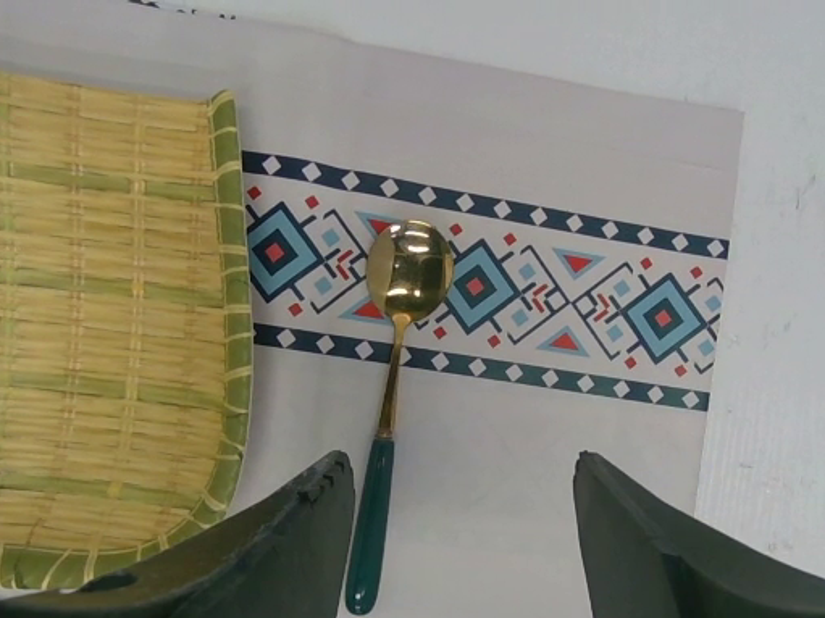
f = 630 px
Q1. State whether the woven tray at (104, 326) appears left or right of the gripper.
A1. left

Q2. Where's the dark green handle at (368, 536) relative to the claw, left or right?
A2. left

Q3. Given the gripper's current pointing direction, how far ahead of the fingertips is the spoon at (412, 257) (cm)?
A3. 14.2 cm

Q4. What's the along-axis gap between the gripper tips and the dark green handle at (368, 536) (cm)?
A4. 5.5 cm

Q5. The spoon at (412, 257) right of the gripper?
A5. nope

Q6. Along the tool's pointing axis, how far past the tip is the woven tray at (104, 326) (cm)?
A6. 11.7 cm

